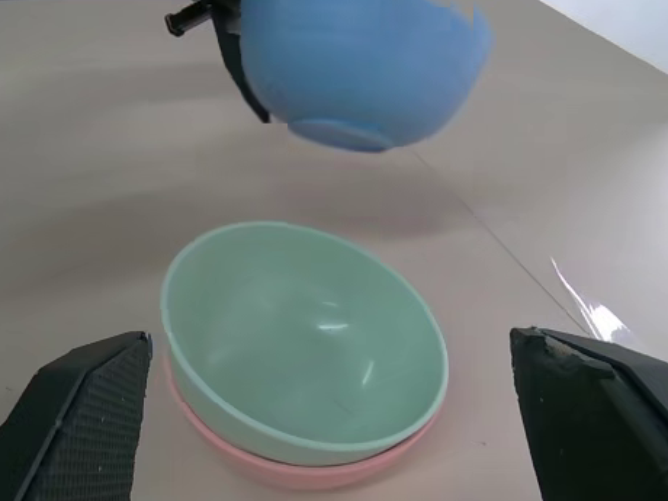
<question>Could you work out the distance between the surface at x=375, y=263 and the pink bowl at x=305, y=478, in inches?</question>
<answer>4.5 inches</answer>
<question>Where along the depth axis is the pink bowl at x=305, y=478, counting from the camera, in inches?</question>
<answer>8.8 inches</answer>
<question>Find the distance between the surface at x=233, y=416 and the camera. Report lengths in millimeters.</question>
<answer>202 millimeters</answer>
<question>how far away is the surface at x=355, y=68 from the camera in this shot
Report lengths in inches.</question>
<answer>10.5 inches</answer>
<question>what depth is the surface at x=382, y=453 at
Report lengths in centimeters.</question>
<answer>21.9 centimeters</answer>
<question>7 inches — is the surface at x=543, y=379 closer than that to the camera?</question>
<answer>yes</answer>
